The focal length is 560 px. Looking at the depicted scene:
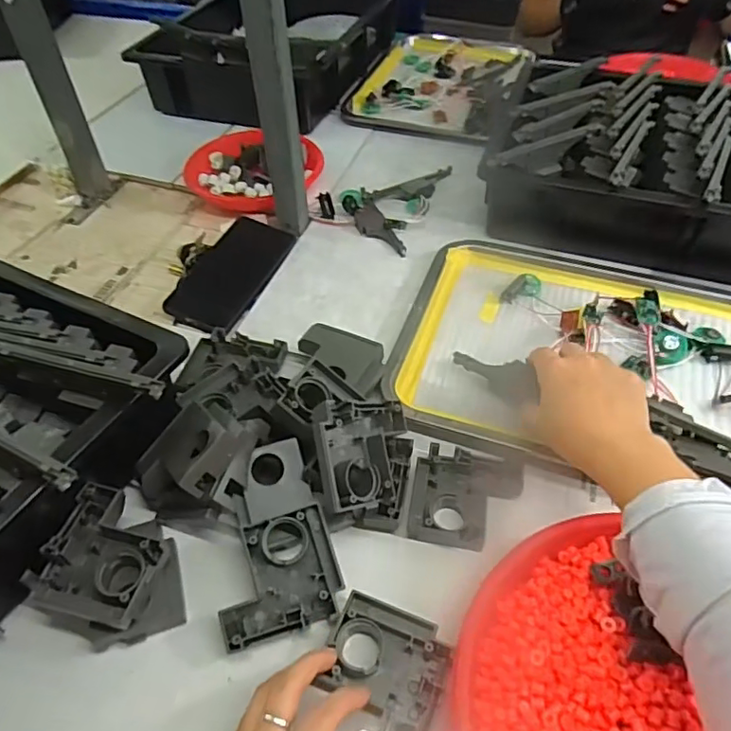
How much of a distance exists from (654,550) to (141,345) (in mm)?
374

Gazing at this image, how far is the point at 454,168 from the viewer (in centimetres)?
77.1

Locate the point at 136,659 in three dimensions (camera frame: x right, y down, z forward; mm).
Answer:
(-151, 195, 372)

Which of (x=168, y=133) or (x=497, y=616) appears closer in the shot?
(x=497, y=616)

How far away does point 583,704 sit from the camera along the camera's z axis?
0.328m

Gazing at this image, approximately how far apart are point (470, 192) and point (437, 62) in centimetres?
41.0

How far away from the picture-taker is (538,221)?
67.5 centimetres

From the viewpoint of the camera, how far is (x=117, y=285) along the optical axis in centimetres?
64.4

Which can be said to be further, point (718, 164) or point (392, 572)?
point (718, 164)

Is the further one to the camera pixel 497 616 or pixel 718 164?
pixel 718 164

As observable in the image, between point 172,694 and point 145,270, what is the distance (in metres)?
0.470

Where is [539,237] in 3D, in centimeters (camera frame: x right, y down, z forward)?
(20.9, -15.5, 67.7)

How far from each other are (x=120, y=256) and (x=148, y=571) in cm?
44.1

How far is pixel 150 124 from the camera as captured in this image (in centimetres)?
92.4

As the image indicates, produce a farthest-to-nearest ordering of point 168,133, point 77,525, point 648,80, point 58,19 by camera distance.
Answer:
point 58,19 → point 168,133 → point 648,80 → point 77,525

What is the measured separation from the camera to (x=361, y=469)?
0.417 metres

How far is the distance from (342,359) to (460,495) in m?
0.154

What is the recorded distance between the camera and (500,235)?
2.237 ft

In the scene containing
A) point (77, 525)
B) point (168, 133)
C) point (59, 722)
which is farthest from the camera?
point (168, 133)

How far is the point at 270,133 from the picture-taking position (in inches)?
23.08

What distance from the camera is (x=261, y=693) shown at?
12.82 inches

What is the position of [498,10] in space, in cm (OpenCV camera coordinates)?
(53.3, -142.1, 225.1)

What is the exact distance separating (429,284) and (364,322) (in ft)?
0.279
